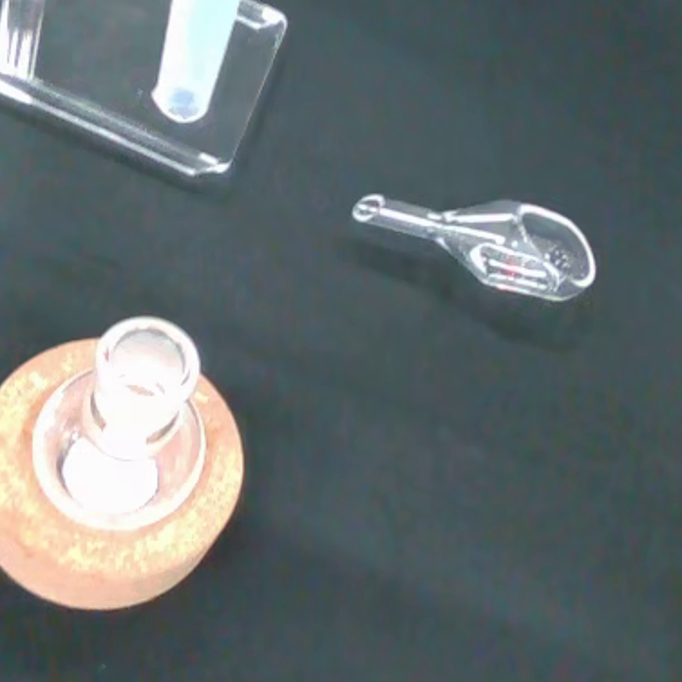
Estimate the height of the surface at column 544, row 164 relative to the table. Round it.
It's 0 in up.
